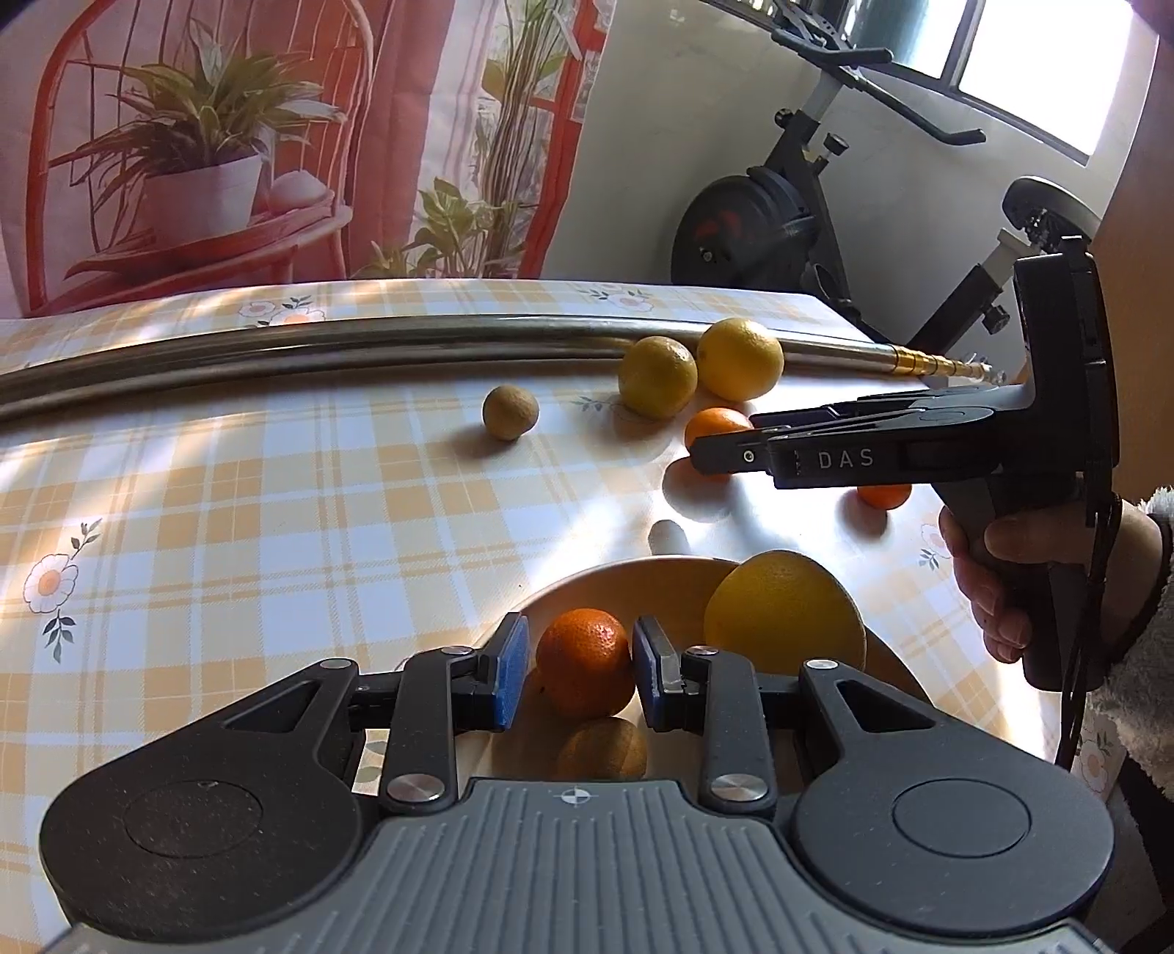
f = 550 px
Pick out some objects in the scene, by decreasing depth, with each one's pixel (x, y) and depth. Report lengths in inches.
black exercise bike: [770, 227], 42.8 in
yellow citrus fruit: [739, 359], 12.8 in
yellow citrus fruit: [657, 376], 11.7 in
orange fruit: [885, 497], 11.6 in
orange fruit: [719, 420], 10.8 in
yellow citrus fruit: [509, 412], 10.3 in
long metal rod: [249, 354], 9.8 in
beige round plate: [675, 590], 7.9 in
yellow citrus fruit: [780, 610], 6.5 in
yellow citrus fruit: [610, 748], 5.6 in
orange fruit: [584, 664], 5.3 in

